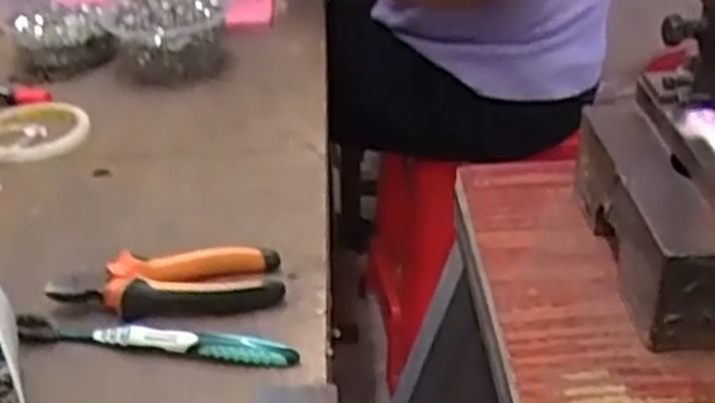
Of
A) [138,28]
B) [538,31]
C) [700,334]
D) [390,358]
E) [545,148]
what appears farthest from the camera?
[390,358]

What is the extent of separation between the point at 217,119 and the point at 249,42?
0.580 feet

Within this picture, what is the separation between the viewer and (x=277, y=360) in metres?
0.540

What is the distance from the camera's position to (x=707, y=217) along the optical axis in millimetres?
579

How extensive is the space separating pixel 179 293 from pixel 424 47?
0.714 m

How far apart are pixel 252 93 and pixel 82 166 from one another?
18.9 centimetres

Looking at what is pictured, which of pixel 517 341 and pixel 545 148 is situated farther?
pixel 545 148

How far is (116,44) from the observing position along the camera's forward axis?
2.930 feet

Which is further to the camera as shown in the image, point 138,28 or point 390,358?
point 390,358

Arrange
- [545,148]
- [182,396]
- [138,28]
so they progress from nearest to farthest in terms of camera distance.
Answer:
[182,396], [138,28], [545,148]

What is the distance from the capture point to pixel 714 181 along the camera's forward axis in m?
0.615

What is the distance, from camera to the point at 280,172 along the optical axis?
0.748m

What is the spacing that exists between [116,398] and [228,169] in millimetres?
276

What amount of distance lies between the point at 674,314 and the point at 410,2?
67.4 cm

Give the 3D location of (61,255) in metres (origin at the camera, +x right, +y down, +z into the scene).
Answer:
(-0.226, 0.041, 0.674)

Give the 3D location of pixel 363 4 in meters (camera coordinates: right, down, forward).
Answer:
(0.009, -0.284, 1.288)

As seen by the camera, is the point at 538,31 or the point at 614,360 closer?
the point at 614,360

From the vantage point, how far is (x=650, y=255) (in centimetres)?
57.9

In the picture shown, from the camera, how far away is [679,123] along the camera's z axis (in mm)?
670

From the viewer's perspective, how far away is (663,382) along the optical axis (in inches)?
22.42

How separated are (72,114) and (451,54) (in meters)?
0.545

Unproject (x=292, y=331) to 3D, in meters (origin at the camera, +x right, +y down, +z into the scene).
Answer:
(-0.042, 0.083, 0.570)

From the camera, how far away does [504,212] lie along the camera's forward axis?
2.460 ft
